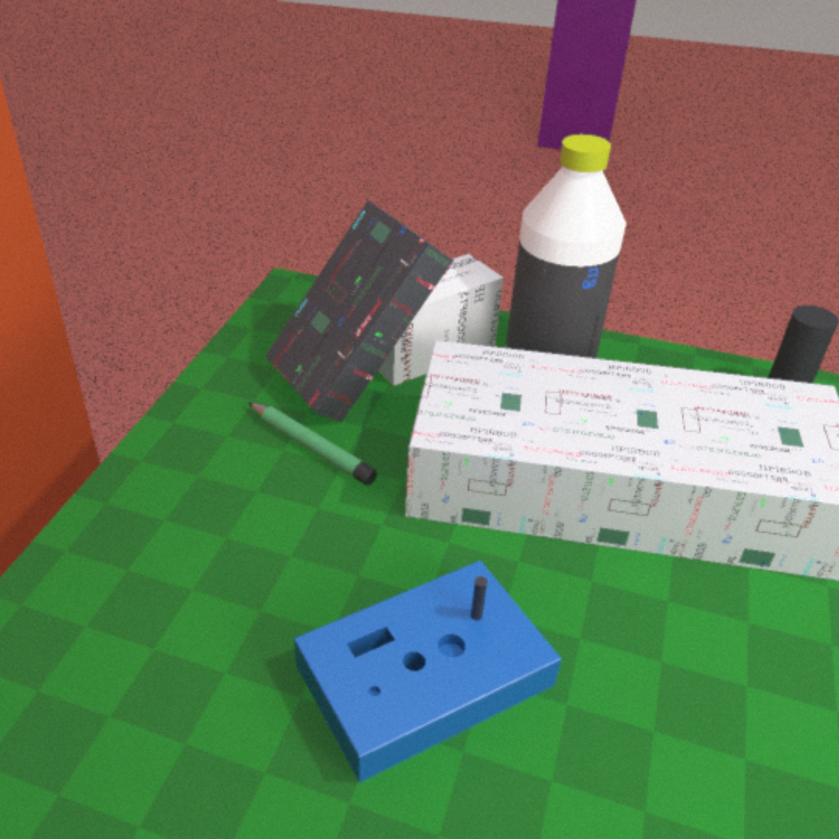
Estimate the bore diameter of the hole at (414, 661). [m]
0.01
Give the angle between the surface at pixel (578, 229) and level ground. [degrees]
58
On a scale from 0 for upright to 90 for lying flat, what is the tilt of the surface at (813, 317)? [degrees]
89
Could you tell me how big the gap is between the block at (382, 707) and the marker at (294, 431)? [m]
0.10
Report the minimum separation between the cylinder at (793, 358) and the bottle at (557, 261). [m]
0.12
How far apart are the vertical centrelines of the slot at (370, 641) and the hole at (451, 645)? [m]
0.04
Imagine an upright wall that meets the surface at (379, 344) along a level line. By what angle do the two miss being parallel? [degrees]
0
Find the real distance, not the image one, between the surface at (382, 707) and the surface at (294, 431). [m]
0.22
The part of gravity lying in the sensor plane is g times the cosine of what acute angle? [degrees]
39
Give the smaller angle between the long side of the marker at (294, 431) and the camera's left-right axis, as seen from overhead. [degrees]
39
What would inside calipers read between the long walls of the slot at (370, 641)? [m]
0.01
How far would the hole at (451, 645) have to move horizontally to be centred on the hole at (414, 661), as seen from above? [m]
0.02
